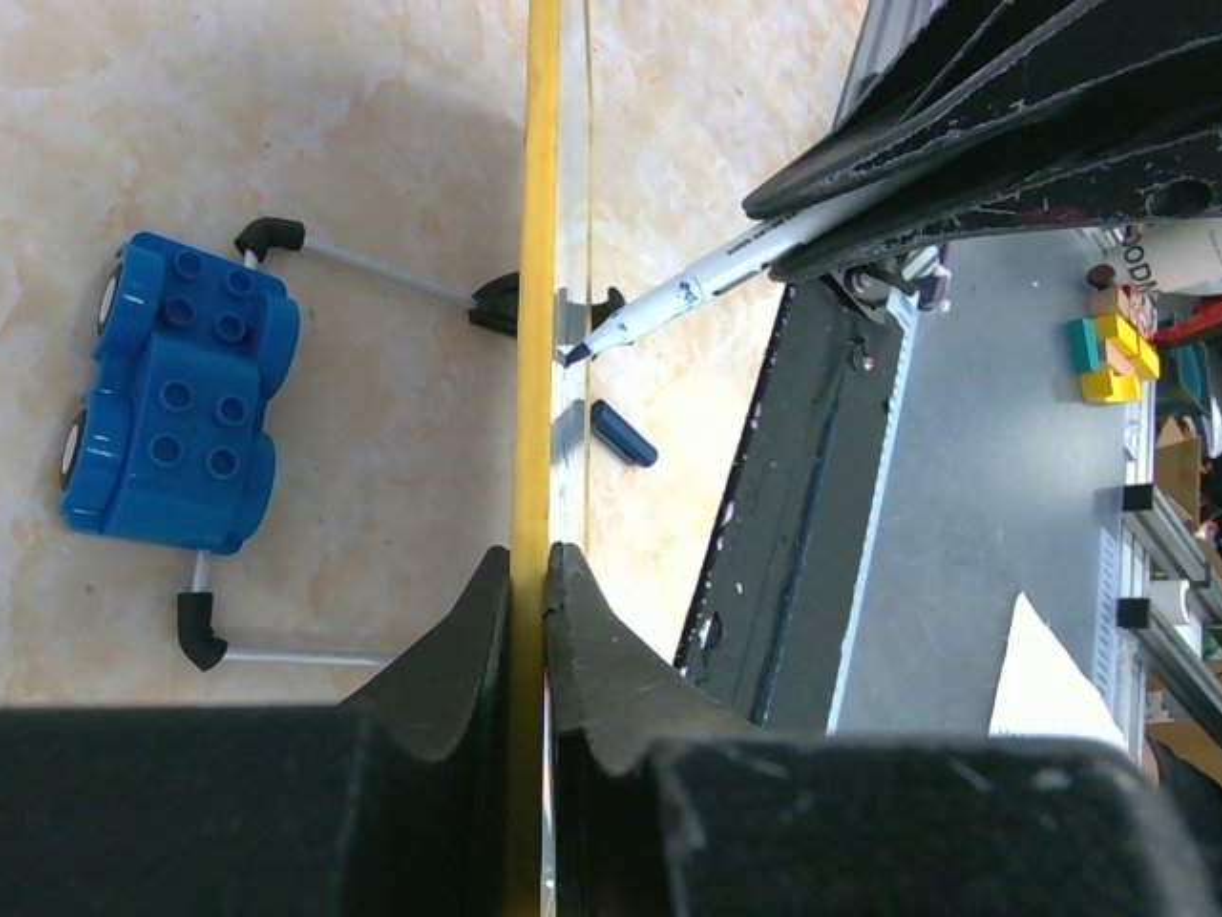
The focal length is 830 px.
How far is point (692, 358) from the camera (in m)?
0.44
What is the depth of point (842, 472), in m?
0.51
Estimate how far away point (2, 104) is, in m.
0.25
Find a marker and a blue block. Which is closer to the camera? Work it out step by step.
Marker: pixel (772, 237), depth ≈ 18.9 cm
Blue block: pixel (170, 453), depth ≈ 23.5 cm
Depths: 18.9 < 23.5
Closer: marker
